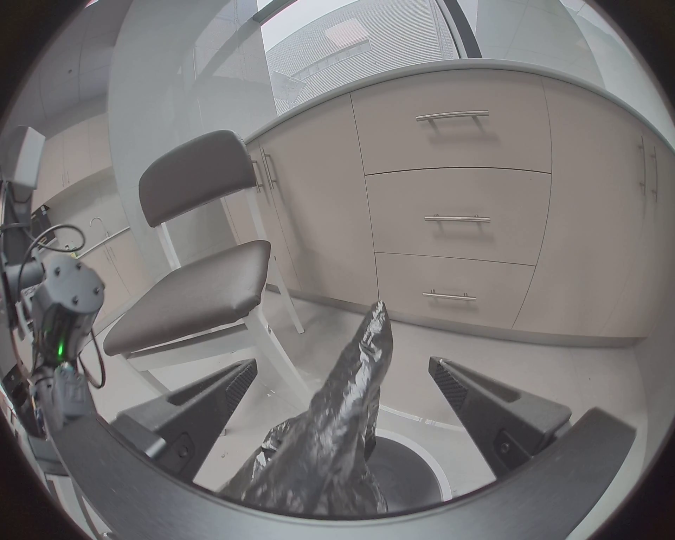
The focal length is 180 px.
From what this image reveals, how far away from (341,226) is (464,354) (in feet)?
1.945

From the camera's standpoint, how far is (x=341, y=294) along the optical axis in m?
0.713

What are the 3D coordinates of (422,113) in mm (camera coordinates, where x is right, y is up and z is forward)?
(182, 336, 295)

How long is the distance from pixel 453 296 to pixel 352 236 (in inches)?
13.47

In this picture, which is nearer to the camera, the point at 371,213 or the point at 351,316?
the point at 371,213

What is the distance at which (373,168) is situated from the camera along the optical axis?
0.417 meters

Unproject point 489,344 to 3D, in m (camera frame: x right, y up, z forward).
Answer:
(0.537, -0.267, 0.502)

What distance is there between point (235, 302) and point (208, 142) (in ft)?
1.638

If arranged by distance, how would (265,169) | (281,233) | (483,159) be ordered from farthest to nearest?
(281,233) → (265,169) → (483,159)

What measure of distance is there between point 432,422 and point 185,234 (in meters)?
1.189

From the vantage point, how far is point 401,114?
31.7 cm

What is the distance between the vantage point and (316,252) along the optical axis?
66.7cm

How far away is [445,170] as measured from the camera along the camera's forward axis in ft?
1.105

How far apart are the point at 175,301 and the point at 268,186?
51.4cm

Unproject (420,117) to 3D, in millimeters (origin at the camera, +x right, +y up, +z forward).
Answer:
(168, 308, 282)

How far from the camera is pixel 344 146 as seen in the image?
423 mm

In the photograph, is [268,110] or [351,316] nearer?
[351,316]

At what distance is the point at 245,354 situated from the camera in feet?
2.267

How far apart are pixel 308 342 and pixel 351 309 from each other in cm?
24.4

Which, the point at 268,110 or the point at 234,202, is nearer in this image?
the point at 234,202

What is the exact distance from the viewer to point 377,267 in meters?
0.564

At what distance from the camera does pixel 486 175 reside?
0.967ft

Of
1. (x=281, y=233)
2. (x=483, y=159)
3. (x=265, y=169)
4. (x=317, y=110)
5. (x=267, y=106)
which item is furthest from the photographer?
(x=267, y=106)
